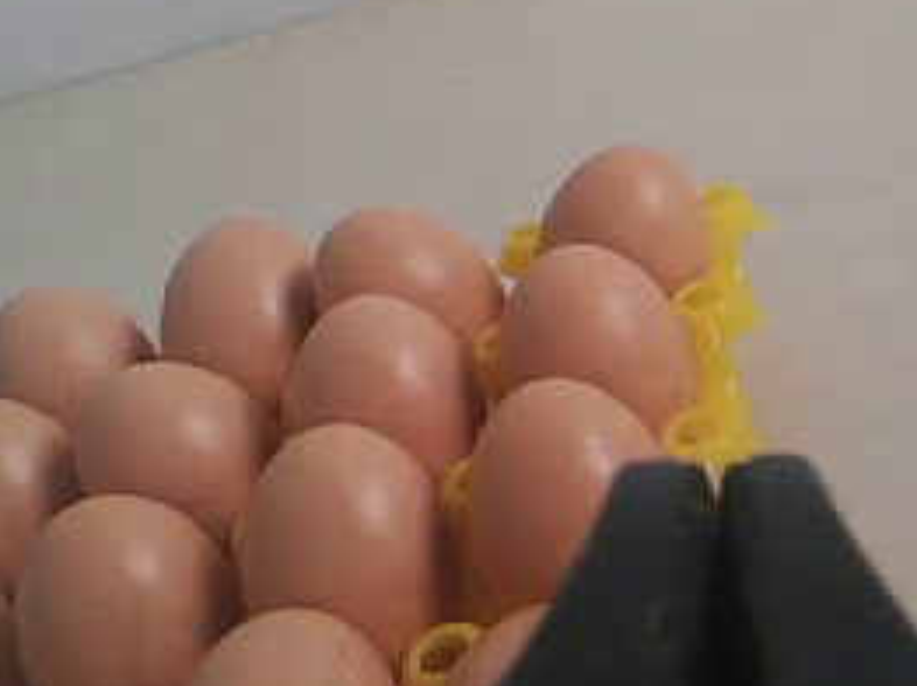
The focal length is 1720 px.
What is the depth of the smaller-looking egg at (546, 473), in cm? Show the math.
Actual size ≈ 4.0 cm
Opposite edges: (476, 565), (606, 396)
Size in the image = √((606 - 476)² + (565 - 396)²) = 213 px
Distance from the camera = focal length · actual size / size in the image = 1720 · 4.0 / 213 = 32.3 cm
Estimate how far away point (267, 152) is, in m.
0.637
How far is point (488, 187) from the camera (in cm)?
56.8
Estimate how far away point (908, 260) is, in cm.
46.7
